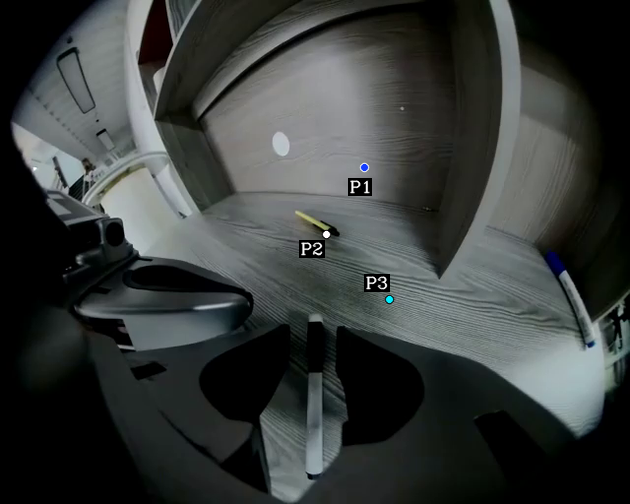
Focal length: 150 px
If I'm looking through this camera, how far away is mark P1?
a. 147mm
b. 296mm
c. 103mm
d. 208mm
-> d
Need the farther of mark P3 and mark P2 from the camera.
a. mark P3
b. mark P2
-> b
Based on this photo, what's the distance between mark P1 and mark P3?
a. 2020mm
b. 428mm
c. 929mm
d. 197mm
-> d
